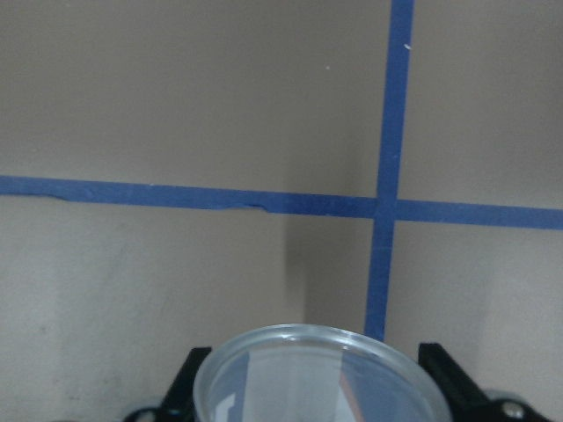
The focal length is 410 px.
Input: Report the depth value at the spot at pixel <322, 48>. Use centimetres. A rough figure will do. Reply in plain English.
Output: I'd say 18 cm.
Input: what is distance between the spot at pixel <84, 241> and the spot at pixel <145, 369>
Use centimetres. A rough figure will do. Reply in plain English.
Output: Around 7 cm, point to point.
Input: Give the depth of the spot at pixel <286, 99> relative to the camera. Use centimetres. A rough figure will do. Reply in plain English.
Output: Its depth is about 18 cm.
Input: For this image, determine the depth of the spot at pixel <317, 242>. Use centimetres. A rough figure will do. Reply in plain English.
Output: 19 cm or so.
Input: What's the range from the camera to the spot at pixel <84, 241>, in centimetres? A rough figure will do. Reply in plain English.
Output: Close to 19 cm.
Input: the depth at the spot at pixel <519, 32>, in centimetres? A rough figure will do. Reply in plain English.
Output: 18 cm or so.
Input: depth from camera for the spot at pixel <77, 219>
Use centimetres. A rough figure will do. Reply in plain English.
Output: I'd estimate 19 cm.
